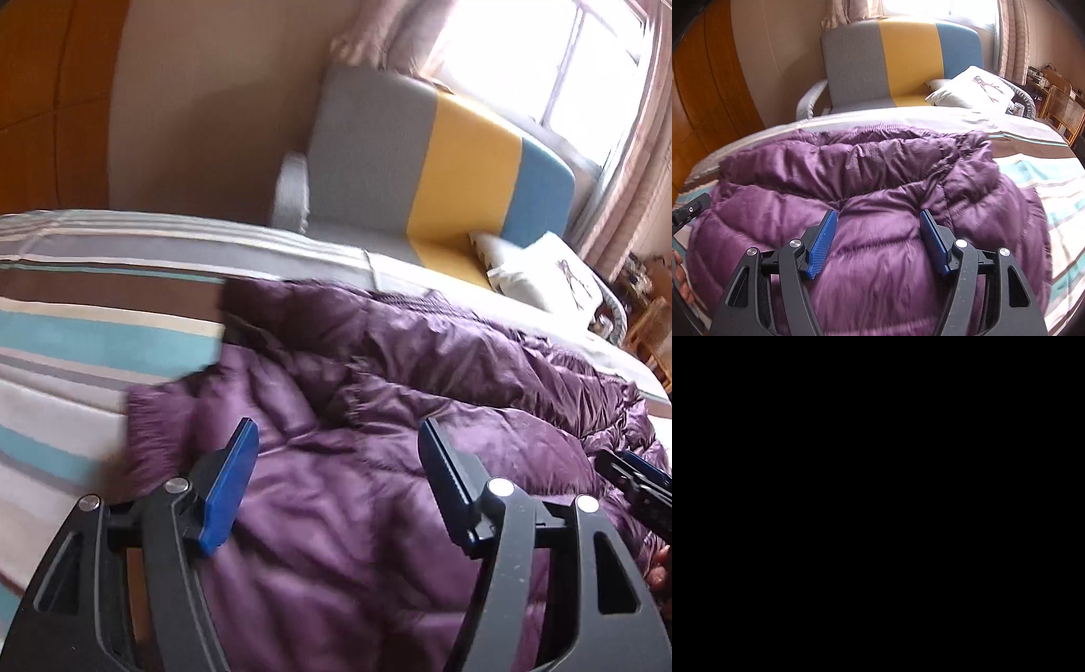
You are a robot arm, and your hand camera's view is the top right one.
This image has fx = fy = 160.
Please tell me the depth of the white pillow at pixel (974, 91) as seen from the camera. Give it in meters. 0.525m
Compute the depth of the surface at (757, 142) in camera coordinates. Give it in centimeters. 32.3cm
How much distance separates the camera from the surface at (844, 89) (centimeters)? 86.9cm
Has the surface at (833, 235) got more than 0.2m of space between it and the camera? No
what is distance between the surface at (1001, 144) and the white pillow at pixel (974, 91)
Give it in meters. 0.462m
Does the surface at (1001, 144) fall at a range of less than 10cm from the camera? No
